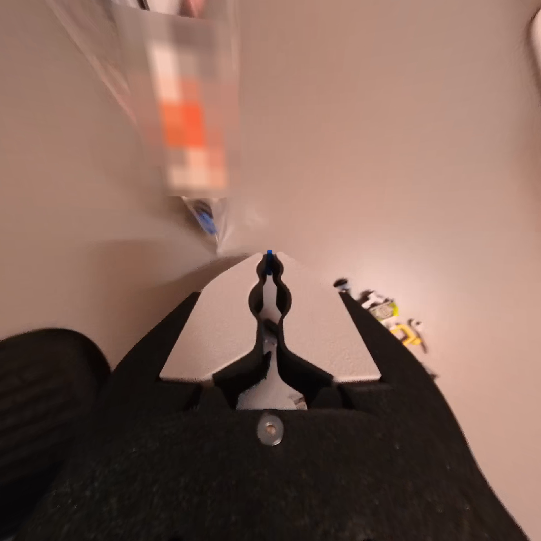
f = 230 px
The spot at (354,411) lies at roughly 5.6 cm from the camera.
From the viewpoint of this photo, the spot at (479,325) is 18.2 cm away.
The distance from the camera to the spot at (37,35) is 18.4 cm.
Looking through the camera, the spot at (177,340) is about 7.4 cm away.
In the real scene, the spot at (498,10) and the spot at (354,411) are separated by 33.5 cm, point to point.
